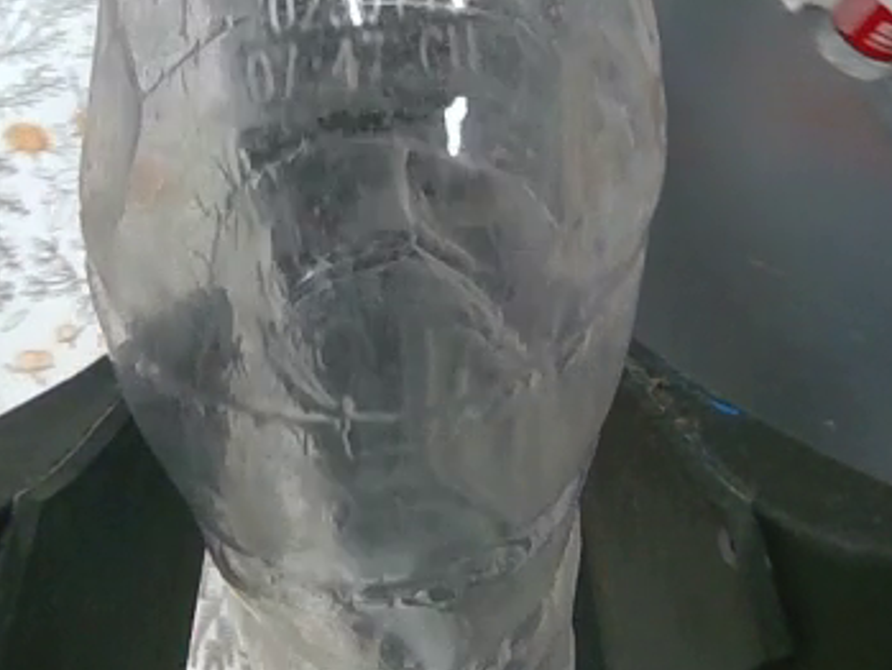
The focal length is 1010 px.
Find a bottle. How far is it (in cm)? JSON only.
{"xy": [376, 113], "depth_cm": 7.5}
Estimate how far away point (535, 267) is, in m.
0.083
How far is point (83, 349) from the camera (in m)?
0.448
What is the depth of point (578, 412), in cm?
9.6
